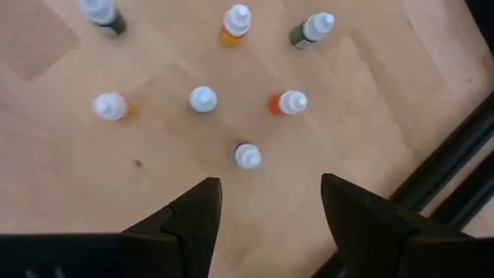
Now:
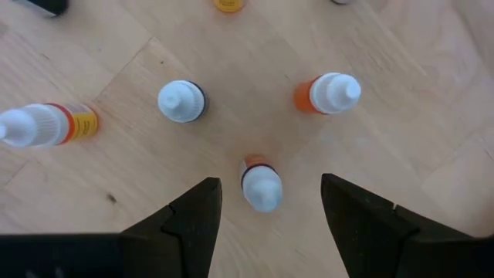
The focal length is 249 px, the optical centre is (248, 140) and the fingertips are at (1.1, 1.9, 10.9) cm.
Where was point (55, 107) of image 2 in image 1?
[121, 96]
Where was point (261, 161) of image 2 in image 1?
[246, 142]
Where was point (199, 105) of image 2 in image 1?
[214, 102]
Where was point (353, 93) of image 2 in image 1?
[303, 102]
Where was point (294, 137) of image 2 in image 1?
[267, 129]
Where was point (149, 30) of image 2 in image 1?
[176, 52]
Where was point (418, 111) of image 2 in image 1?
[342, 119]
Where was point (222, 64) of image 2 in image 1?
[224, 78]
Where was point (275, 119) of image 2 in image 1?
[256, 116]
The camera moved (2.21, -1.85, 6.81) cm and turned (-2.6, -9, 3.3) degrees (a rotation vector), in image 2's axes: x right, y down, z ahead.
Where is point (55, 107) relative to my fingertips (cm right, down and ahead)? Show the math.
Same point in image 1: (121, 96)
Lens distortion: small
Without the rotation = (121, 96) rotated by (2.6, 9, -3.3) degrees = (164, 93)
Shift in x = 164 - 55 = 109 px
Pixels from centre = 164 - 248 = -84 px
Depth = (focal length · move right - pixels from centre · move ahead) / shift = (249 · 2.21 - (-84) · 6.81) / 109 = (550.29 - (-572.04)) / 109 = 1122.33 / 109 = 10.3 cm
Right of the camera = (x - centre x) · depth / focal length = (55 - 248) · 10.3 / 249 = -8.0 cm
Down from the camera = (y - centre y) · depth / focal length = (107 - 140) · 10.3 / 249 = -1.4 cm
Offset = (right, down, depth) - fingertips = (-8.0, -1.4, 10.3) - (1.1, 1.9, 10.9) = (-9.1, -3.3, -0.6) cm
Between the fingers? no
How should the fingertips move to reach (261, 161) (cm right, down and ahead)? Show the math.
Same point in image 1: (246, 142)
Lens distortion: small
Without the rotation = (246, 142) rotated by (2.6, 9, -3.3) degrees = (285, 130)
Shift in y = 130 - 161 = -31 px
Pixels from centre = 130 - 140 = -10 px
Depth = (focal length · move down - pixels from centre · move ahead) / shift = (249 · (-1.85) - (-10) · 6.81) / (-31) = (-460.65 - (-68.1)) / (-31) = -392.55 / (-31) = 12.7 cm
Right of the camera = (x - centre x) · depth / focal length = (261 - 248) · 12.7 / 249 = 0.7 cm
Down from the camera = (y - centre y) · depth / focal length = (161 - 140) · 12.7 / 249 = 1.1 cm
Offset = (right, down, depth) - fingertips = (0.7, 1.1, 12.7) - (1.1, 1.9, 10.9) = (-0.4, -0.8, 1.8) cm
Between the fingers? no
